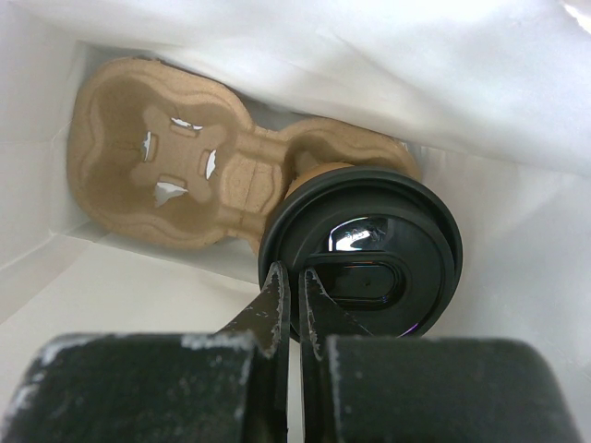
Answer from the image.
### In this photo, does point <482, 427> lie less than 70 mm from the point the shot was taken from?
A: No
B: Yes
B

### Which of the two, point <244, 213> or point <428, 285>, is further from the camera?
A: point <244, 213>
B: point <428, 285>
A

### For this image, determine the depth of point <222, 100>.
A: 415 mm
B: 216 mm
B

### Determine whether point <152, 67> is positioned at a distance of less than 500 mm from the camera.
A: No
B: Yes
B

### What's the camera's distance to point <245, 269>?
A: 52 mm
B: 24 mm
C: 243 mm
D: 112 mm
C

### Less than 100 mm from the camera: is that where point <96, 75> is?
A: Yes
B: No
B

